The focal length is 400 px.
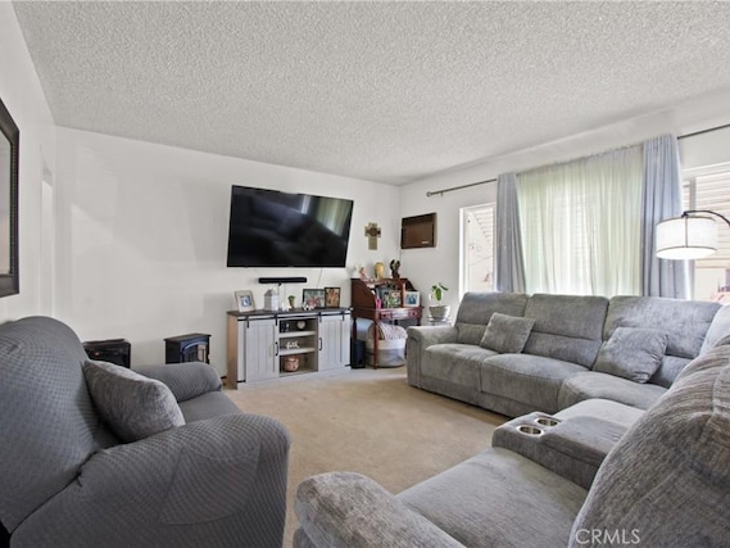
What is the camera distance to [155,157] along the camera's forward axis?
4.05m

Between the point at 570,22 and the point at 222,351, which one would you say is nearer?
the point at 570,22

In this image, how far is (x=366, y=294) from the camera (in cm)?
506

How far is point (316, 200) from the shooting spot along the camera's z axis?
15.3 feet

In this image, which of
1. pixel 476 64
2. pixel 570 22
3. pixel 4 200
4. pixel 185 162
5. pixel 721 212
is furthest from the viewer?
pixel 185 162

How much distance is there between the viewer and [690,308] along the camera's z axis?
8.97ft

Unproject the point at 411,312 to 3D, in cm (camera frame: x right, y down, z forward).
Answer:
(60, 50, 517)

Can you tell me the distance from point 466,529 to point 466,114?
294cm

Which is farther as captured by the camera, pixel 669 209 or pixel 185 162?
pixel 185 162

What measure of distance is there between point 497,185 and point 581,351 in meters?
2.02

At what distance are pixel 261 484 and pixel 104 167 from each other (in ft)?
11.9

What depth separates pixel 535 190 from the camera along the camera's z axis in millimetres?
3976

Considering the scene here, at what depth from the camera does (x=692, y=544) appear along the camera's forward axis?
0.59 meters

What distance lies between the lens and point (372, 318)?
16.2 feet

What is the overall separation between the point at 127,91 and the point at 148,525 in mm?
2832

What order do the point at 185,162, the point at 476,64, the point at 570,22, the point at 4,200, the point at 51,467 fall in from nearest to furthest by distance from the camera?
the point at 51,467, the point at 4,200, the point at 570,22, the point at 476,64, the point at 185,162

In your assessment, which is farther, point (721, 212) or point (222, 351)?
point (222, 351)

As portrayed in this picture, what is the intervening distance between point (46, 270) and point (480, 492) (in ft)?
12.0

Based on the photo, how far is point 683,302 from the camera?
2.80m

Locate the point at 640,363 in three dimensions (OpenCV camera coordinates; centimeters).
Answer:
(188, 61, 268)

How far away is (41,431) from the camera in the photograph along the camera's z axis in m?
1.08

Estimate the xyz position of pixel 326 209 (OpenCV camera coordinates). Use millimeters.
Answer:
(-452, -762, 4747)

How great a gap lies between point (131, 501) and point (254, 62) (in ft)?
7.58
